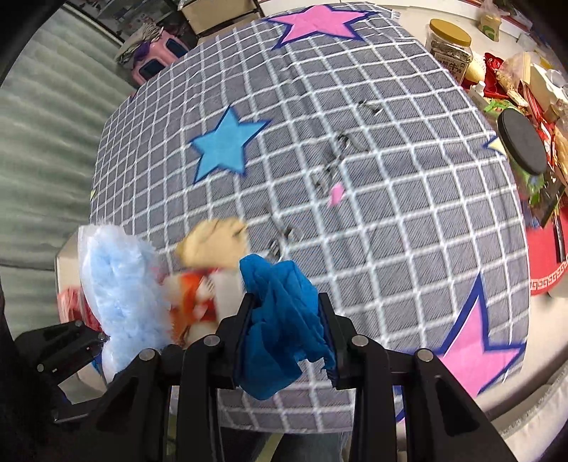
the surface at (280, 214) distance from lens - 24.1 cm
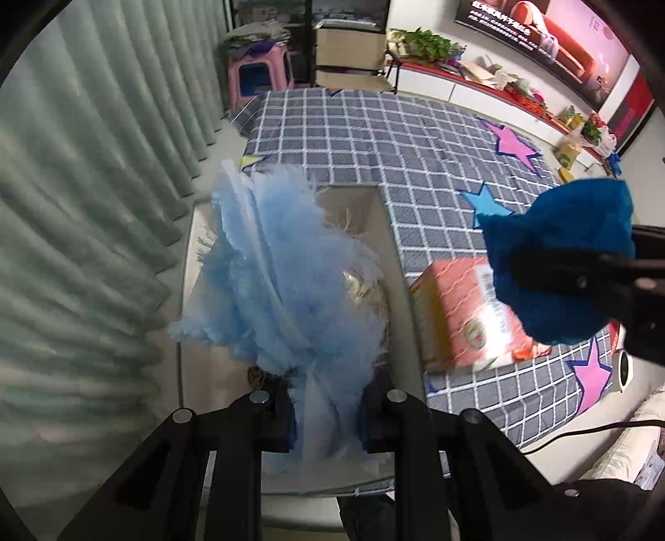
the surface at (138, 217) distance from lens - 67.2 cm
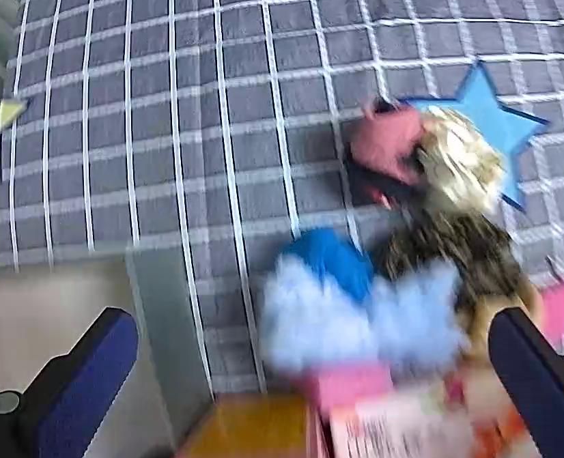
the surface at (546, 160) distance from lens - 30.6 cm
